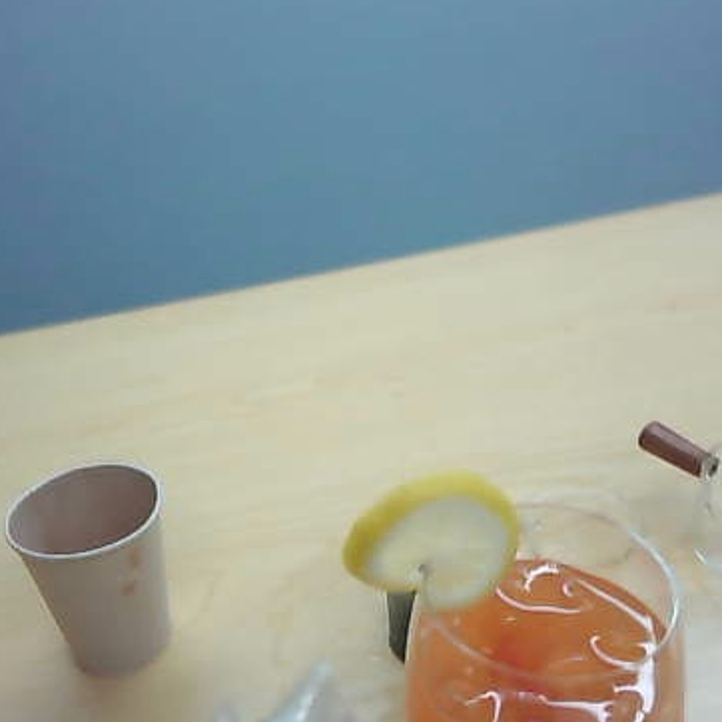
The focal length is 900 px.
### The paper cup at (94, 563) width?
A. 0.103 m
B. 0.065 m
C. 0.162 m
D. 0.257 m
B

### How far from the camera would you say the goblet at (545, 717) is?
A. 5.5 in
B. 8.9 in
B

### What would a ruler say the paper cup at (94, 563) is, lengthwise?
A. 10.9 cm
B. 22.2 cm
A

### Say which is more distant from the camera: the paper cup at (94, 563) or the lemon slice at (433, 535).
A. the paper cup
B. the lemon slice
A

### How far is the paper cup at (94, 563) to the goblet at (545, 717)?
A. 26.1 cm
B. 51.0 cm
A

